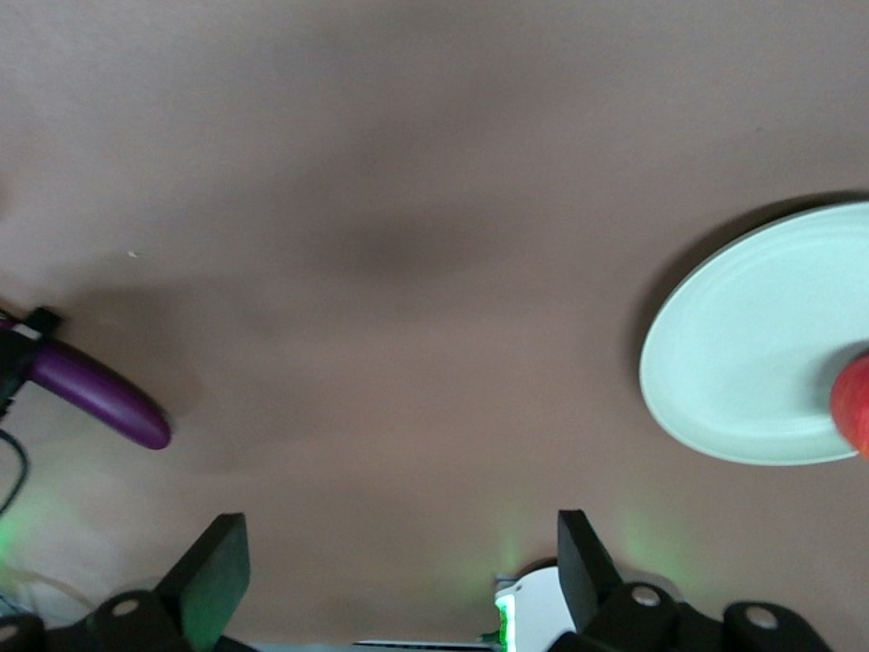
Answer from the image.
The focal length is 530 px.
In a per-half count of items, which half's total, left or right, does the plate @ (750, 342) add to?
Right
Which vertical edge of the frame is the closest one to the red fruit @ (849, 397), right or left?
Right
